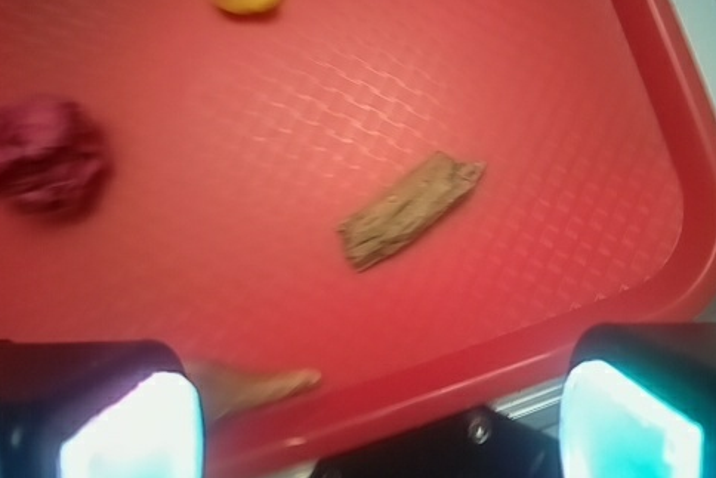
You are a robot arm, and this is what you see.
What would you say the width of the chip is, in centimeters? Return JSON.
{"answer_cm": 2.5}
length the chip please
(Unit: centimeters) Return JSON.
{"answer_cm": 7.0}
